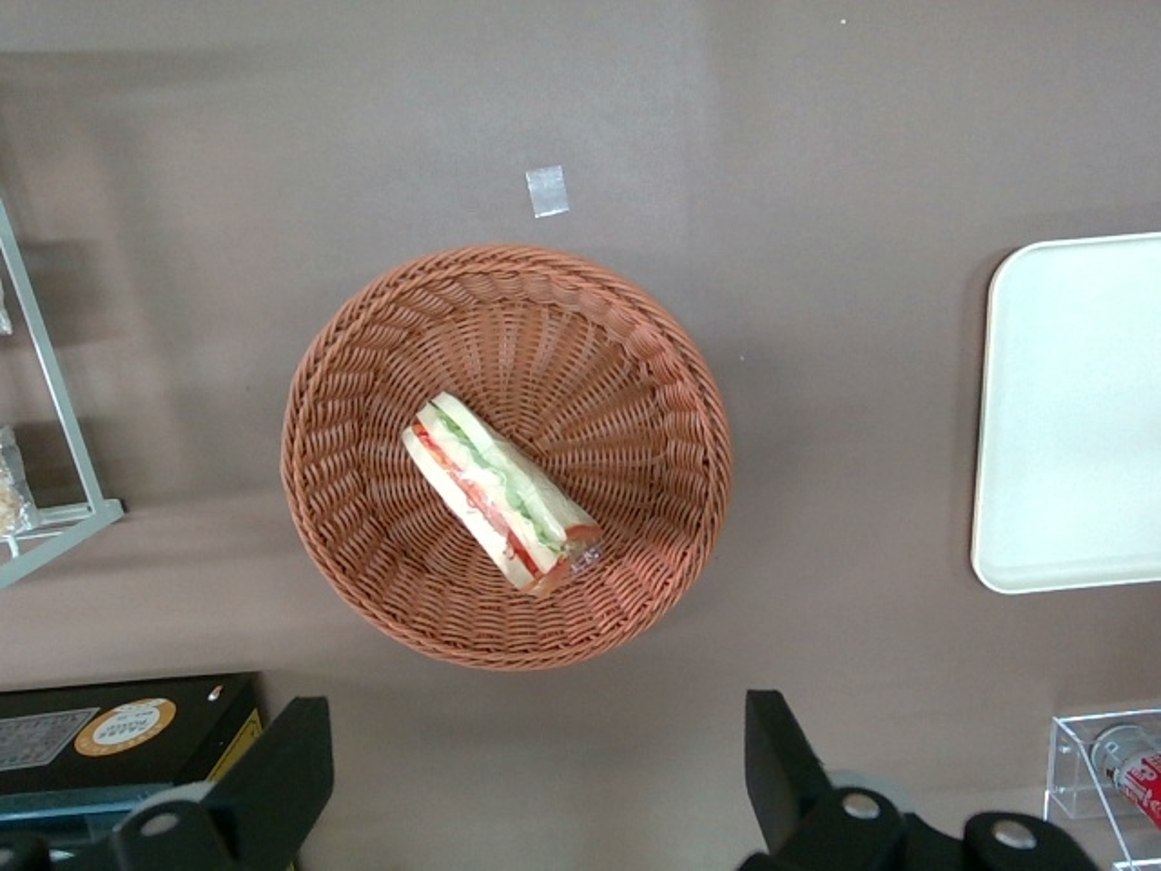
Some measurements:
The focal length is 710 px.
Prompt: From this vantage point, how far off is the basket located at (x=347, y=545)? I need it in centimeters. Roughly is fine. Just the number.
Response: 49

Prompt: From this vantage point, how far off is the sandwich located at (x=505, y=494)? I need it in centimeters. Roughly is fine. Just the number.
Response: 43

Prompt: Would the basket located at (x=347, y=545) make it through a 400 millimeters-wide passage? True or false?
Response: True

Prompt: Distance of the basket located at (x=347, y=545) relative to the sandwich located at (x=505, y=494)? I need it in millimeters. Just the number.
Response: 142

